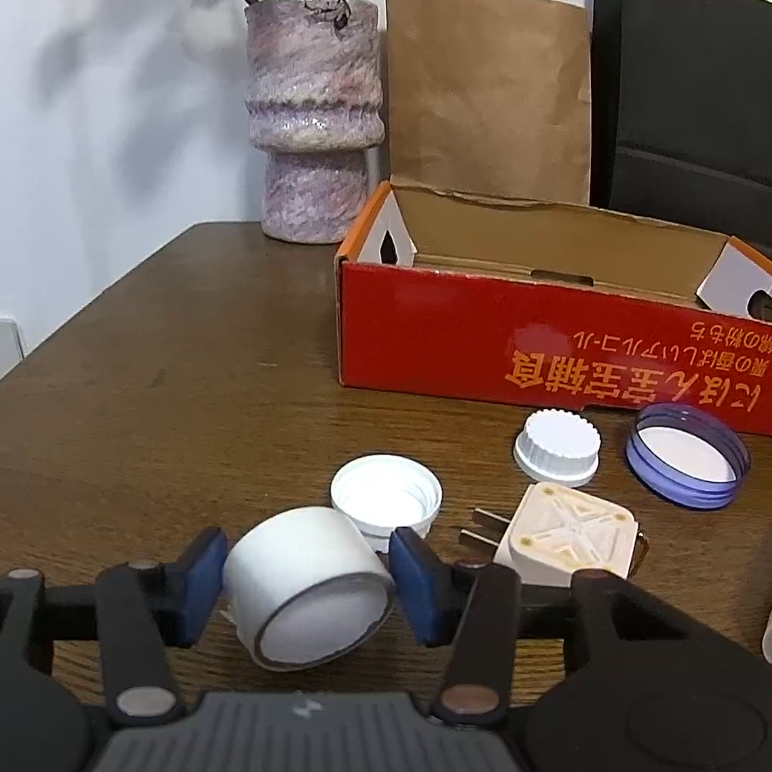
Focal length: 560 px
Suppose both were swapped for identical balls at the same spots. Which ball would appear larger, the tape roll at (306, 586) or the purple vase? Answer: The tape roll.
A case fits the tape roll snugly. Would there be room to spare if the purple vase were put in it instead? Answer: No.
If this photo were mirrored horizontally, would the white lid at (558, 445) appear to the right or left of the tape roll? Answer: Left.
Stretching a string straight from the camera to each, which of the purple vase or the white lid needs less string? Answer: The white lid.
